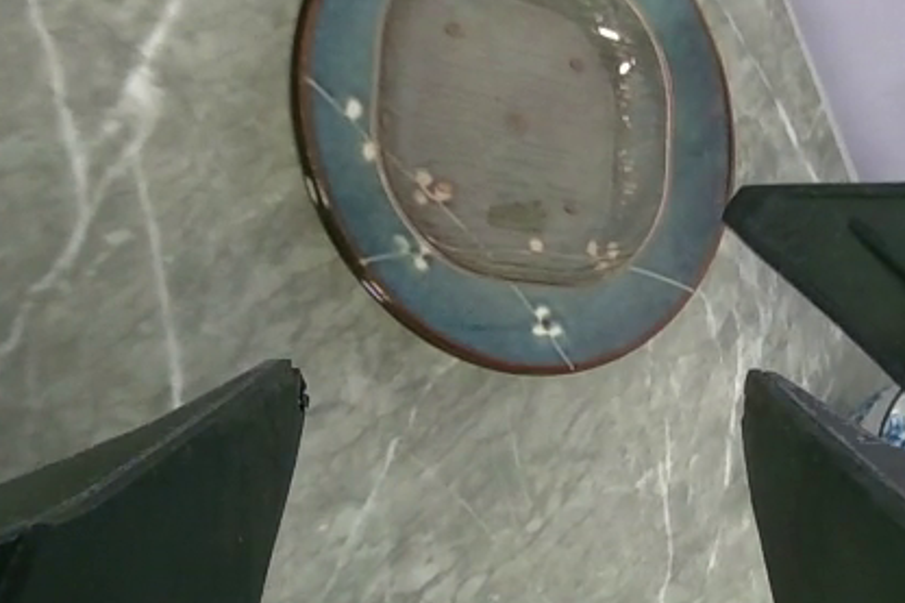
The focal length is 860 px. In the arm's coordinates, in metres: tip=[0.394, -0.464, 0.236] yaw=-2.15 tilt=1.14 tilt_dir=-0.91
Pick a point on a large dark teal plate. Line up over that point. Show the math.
Large dark teal plate: at (518, 160)
Spot straight below the gripper: (220, 396)
Error right in the picture ≈ 0.108 m
Error up in the picture ≈ 0.104 m
Picture right, in the arm's axes = (cos(yaw), sin(yaw)) = (cos(-2.15), sin(-2.15)) = (-0.547, -0.837)
Picture up, in the arm's axes = (-sin(yaw), cos(yaw)) = (0.837, -0.547)
Move = error right × picture right + error up × picture up = 0.108 × (-0.547, -0.837) + 0.104 × (0.837, -0.547) = (0.028, -0.147) m
New position = tip + move = (0.394, -0.464) + (0.028, -0.147) = (0.422, -0.611) m
Length of the move = √(0.028² + (-0.147)²) = 0.150 m
Lined up before moving (within 0.02 m)? 0.150 ≥ 0.02, so no
